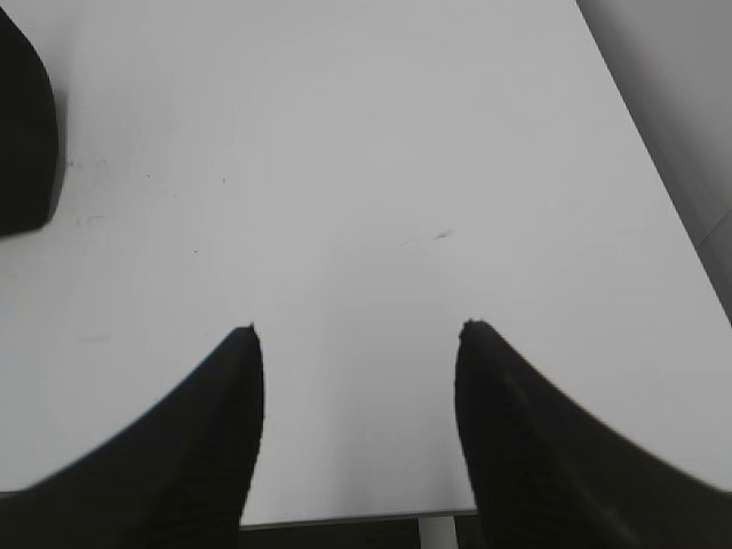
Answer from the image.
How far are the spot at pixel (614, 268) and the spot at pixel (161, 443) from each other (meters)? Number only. 0.350
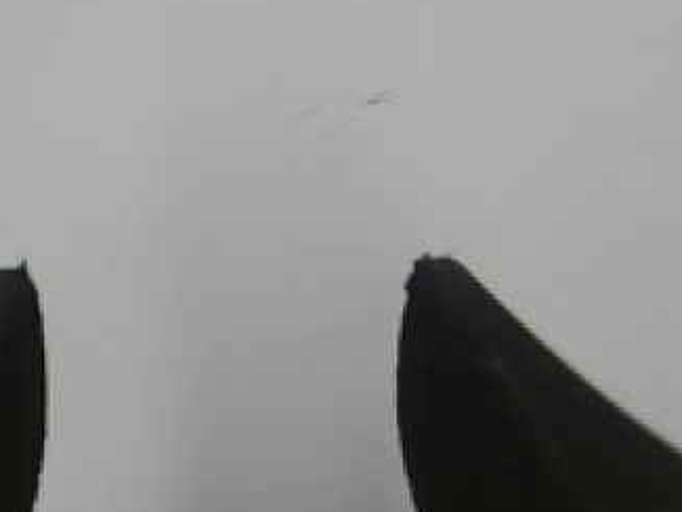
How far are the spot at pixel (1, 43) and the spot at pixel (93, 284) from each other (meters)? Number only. 0.111
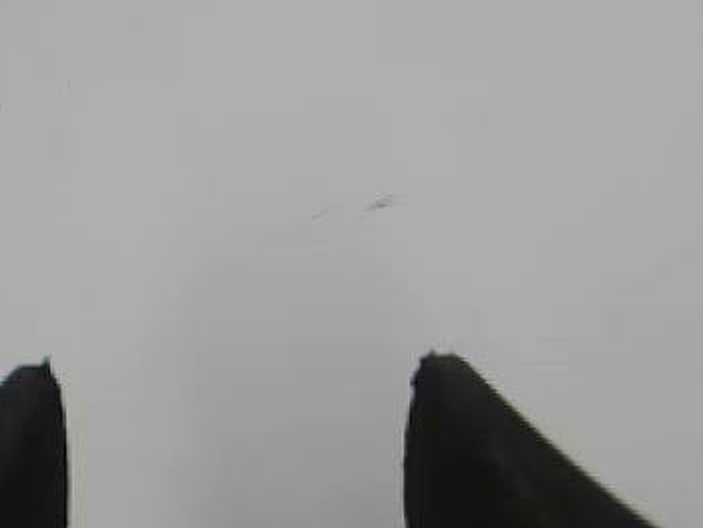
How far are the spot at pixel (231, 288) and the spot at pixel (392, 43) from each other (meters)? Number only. 0.142
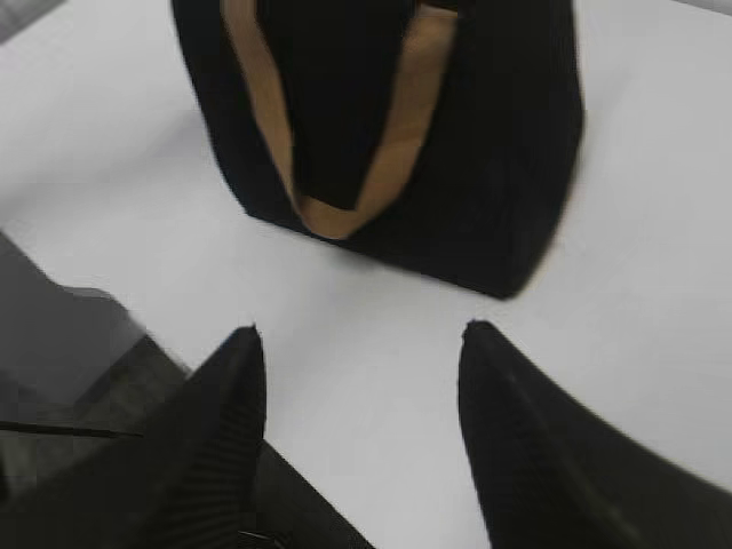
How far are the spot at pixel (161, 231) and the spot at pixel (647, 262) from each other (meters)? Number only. 0.398
